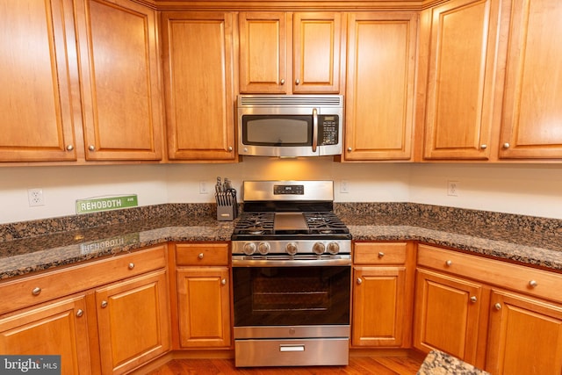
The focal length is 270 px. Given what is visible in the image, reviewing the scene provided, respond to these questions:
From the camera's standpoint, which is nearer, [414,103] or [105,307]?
[105,307]

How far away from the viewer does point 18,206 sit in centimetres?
164

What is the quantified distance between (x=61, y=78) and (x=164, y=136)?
0.62 m

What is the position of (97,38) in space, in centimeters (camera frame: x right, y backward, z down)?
(-106, -157, -86)

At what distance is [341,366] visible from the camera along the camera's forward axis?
1812 mm

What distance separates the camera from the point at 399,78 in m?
1.87

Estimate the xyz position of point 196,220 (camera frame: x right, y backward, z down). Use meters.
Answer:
(-0.64, -2.07, 0.25)

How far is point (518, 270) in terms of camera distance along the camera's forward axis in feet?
4.41

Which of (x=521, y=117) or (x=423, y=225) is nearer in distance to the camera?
(x=521, y=117)

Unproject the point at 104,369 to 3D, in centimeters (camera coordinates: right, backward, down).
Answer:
(-96, -150, 99)

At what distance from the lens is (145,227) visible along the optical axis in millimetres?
1877

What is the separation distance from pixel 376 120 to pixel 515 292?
1237 mm

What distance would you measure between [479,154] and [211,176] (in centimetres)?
190

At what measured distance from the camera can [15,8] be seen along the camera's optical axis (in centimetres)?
131

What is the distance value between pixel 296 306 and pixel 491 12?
206 cm

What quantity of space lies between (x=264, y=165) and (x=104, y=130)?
1125 mm

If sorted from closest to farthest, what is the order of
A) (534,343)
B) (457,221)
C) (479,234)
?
(534,343) < (479,234) < (457,221)

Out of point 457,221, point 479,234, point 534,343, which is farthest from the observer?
point 457,221

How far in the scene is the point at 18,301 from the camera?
1205 millimetres

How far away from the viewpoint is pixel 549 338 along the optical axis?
1.30 metres

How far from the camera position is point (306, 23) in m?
1.84

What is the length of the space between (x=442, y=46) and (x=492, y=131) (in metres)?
0.63

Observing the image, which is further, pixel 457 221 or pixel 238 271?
pixel 457 221
